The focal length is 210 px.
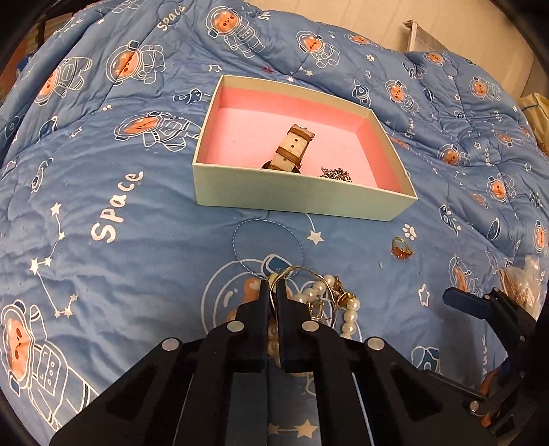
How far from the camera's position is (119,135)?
6.86 inches

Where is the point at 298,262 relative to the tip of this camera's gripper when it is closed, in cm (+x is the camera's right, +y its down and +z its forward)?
(1.8, -1.2, 2.1)

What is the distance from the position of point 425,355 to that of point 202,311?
0.585 feet

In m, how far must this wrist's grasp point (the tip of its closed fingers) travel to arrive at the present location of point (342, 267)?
0.061

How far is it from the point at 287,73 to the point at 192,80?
0.199 metres

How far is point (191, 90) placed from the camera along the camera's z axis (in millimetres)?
267

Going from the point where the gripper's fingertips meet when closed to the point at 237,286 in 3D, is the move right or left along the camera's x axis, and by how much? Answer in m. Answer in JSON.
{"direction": "left", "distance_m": 0.023}

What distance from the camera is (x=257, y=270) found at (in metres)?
0.140

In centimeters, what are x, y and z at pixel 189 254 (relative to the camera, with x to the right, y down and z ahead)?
(-5.5, 1.5, 13.0)

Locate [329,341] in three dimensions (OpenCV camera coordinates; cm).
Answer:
(2.1, 4.2, 6.9)

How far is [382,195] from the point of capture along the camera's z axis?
6.26 inches

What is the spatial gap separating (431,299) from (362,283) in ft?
0.293

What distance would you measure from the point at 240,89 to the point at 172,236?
0.185 metres

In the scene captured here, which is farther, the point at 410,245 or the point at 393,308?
the point at 410,245

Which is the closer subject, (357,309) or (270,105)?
(357,309)

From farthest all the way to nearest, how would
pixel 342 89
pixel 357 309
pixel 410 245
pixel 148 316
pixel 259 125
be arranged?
pixel 342 89, pixel 259 125, pixel 410 245, pixel 357 309, pixel 148 316

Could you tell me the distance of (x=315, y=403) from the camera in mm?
92

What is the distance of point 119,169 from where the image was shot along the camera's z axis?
0.149 metres

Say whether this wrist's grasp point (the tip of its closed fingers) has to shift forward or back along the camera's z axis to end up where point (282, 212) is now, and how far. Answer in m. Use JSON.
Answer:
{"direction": "forward", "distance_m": 0.046}

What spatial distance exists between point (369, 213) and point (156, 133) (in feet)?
0.787

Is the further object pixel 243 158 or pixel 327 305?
pixel 243 158

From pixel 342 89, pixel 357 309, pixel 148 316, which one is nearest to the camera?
pixel 148 316

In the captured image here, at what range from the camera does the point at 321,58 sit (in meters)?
0.321

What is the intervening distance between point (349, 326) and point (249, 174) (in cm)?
12.2

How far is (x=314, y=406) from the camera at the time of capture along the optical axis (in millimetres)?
91

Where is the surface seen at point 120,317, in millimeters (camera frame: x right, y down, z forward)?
(-89, 50, 91)

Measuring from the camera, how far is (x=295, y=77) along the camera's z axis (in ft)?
1.170
